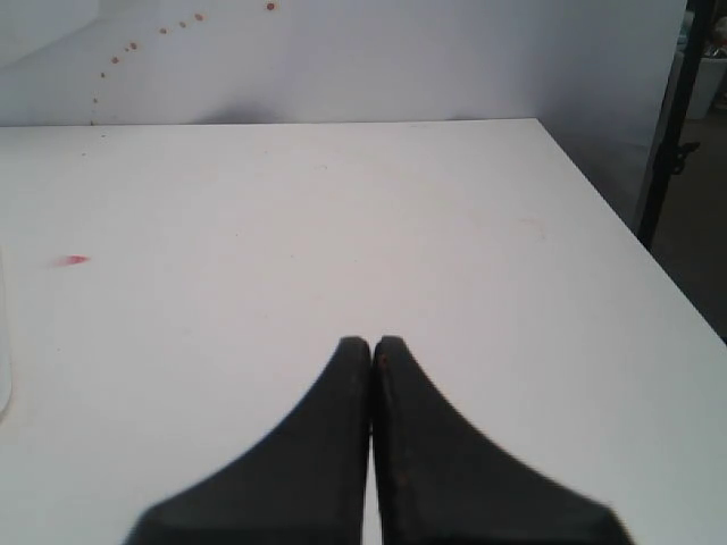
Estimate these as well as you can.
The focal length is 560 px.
The distance from the camera to point (517, 273) is 446 millimetres.
The distance from the camera to point (467, 56) is 685 millimetres.
The distance from the camera to point (436, 380) is 349 millimetres.
The distance from the camera to point (110, 126) is 702 millimetres.
